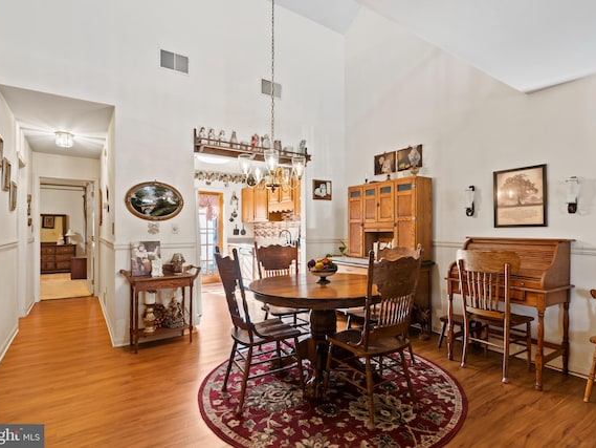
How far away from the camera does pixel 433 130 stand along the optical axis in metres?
4.10

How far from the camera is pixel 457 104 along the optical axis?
3835mm

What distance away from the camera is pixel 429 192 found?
4093mm

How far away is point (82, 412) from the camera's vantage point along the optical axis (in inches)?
93.0

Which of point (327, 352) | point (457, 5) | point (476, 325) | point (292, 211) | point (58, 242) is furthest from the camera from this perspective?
point (58, 242)

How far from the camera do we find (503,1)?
6.34 ft

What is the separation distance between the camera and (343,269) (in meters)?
4.57

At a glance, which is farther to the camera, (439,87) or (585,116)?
(439,87)

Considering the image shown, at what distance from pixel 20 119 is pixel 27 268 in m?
2.40

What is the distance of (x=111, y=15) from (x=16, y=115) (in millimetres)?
1625

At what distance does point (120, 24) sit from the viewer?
368cm

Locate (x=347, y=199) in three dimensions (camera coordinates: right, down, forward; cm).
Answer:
(78, -38, 527)

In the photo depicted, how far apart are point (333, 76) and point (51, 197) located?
871cm

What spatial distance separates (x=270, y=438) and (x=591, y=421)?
2.11m

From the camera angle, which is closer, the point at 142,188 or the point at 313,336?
the point at 313,336

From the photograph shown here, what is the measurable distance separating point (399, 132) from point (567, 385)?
3259 millimetres

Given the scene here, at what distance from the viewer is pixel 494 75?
284 centimetres

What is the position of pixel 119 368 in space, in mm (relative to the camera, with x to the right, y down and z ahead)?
(-1630, 1326, 3122)

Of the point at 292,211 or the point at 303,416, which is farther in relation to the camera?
the point at 292,211

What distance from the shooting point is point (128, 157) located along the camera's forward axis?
377 centimetres

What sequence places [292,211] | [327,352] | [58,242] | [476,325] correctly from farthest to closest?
[58,242]
[292,211]
[476,325]
[327,352]

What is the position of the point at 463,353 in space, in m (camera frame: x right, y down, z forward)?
(1.53, 1.19, 3.06)

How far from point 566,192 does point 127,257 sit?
4425 millimetres
